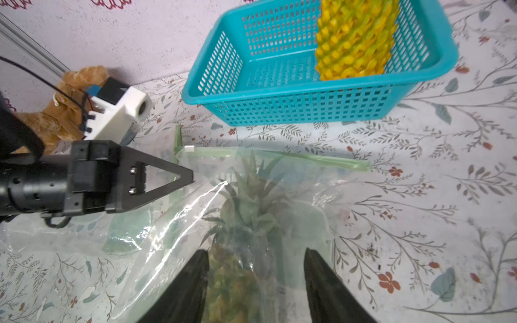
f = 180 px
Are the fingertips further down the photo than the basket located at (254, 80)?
yes
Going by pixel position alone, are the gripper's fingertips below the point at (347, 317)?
no
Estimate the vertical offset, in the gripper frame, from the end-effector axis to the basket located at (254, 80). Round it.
2 in up
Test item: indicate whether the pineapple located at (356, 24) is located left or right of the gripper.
right
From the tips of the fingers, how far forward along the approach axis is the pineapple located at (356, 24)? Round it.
9 in
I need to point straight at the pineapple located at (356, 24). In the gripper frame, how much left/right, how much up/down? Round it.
5 in to the right and 5 in up
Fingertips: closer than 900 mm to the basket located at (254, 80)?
yes
